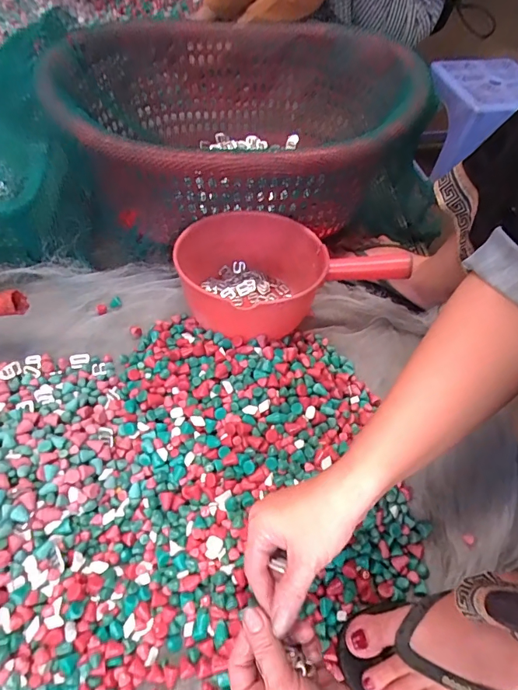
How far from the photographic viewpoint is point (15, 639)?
0.368m

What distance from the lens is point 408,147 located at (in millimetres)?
588

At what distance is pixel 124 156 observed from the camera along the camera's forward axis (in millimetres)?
513

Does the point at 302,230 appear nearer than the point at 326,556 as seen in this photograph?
No

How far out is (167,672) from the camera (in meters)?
0.389

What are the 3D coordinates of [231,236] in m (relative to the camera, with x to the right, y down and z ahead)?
(-0.038, -0.151, 0.604)

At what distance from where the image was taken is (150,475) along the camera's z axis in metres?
0.473

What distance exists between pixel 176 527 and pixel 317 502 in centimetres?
20.8

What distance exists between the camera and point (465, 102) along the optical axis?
0.878 meters

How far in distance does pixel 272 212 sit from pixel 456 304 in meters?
0.336

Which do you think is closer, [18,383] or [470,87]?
[18,383]

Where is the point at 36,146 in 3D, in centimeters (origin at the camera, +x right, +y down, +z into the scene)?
(-29.9, -26.7, 58.4)

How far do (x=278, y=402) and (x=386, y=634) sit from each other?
24.1 centimetres

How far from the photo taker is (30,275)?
59.1 cm

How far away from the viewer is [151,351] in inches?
21.25

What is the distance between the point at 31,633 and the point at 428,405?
1.262 feet

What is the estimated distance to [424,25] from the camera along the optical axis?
89.6 centimetres

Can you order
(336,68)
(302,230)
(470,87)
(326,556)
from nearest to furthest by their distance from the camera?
(326,556)
(302,230)
(336,68)
(470,87)

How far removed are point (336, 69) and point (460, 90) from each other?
0.345 meters

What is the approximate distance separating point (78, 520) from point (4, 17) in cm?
102.7

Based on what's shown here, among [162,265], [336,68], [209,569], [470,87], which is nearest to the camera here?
[209,569]

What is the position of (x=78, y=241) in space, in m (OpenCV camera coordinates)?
(-0.245, -0.141, 0.590)

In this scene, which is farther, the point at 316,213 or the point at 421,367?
the point at 316,213
